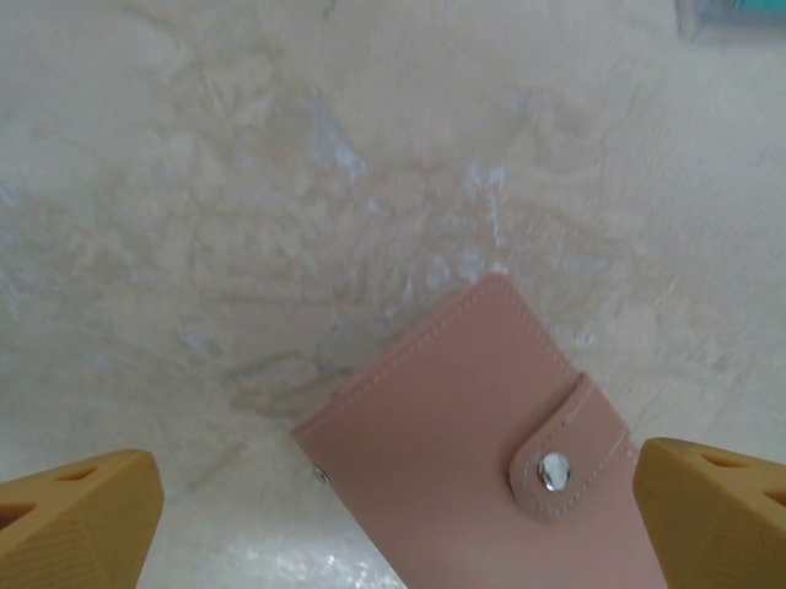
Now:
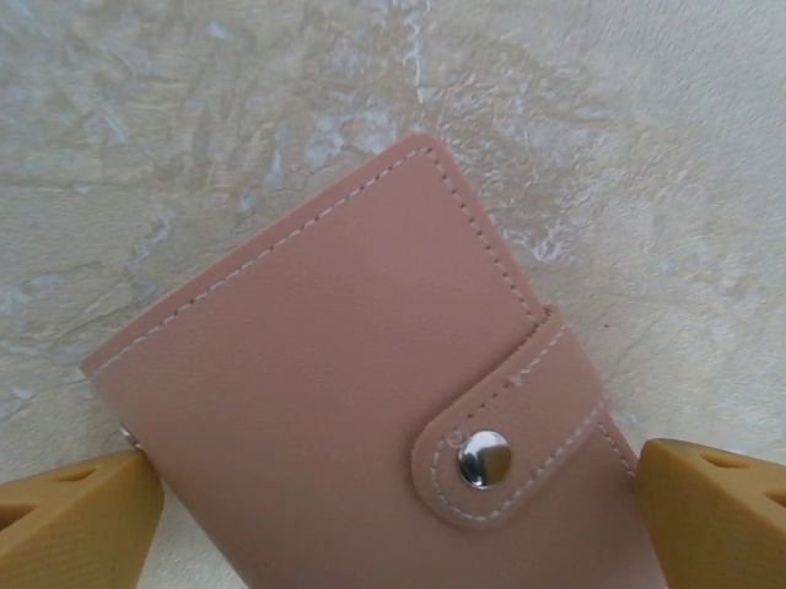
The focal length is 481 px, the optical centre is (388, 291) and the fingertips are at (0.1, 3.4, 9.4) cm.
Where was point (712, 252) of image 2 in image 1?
[698, 339]
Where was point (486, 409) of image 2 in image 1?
[552, 439]
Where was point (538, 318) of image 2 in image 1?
[576, 380]
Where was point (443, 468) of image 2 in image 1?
[530, 478]
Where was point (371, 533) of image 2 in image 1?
[488, 526]
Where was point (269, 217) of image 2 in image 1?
[404, 321]
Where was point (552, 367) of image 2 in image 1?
[589, 411]
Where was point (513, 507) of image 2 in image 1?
[577, 503]
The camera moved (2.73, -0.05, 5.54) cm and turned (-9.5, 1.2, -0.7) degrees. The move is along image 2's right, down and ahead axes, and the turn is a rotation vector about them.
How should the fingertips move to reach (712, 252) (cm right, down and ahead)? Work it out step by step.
Same point in image 1: (698, 339)
Lens distortion: small
Corrected for the turn = (698, 339) rotated by (9.5, -1.2, 0.7) degrees = (683, 263)
Parallax in x = 683 - 712 = -29 px
Pixels from centre = 683 - 388 = 295 px
Depth = (focal length × move right - pixels from centre × move ahead) / parallax = (481 × 2.73 - 295 × 5.54) / (-29) = (1313.13 - 1634.3) / (-29) = -321.17 / (-29) = 11.1 cm
Right of the camera = (x - centre x) × depth / focal length = (712 - 388) × 11.1 / 481 = 7.5 cm
Down from the camera = (y - centre y) × depth / focal length = (252 - 291) × 11.1 / 481 = -0.9 cm
From the fingertips = (right, down, depth) - fingertips = (7.5, -0.9, 11.1) - (0.1, 3.4, 9.4) = (7.4, -4.3, 1.7) cm
Between the fingers? no
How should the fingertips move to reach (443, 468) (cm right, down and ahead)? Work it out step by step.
Same point in image 1: (530, 478)
Lens distortion: small
Corrected for the turn = (530, 478) rotated by (9.5, -1.2, 0.7) degrees = (511, 392)
Parallax in y = 392 - 468 = -76 px
Pixels from centre = 392 - 291 = 101 px
Depth = (focal length × move down - pixels from centre × move ahead) / parallax = (481 × (-0.05) - 101 × 5.54) / (-76) = (-24.05 - 559.54) / (-76) = -583.59 / (-76) = 7.7 cm
Right of the camera = (x - centre x) × depth / focal length = (443 - 388) × 7.7 / 481 = 0.9 cm
Down from the camera = (y - centre y) × depth / focal length = (468 - 291) × 7.7 / 481 = 2.8 cm
From the fingertips = (right, down, depth) - fingertips = (0.9, 2.8, 7.7) - (0.1, 3.4, 9.4) = (0.8, -0.6, -1.7) cm
Between the fingers? maybe
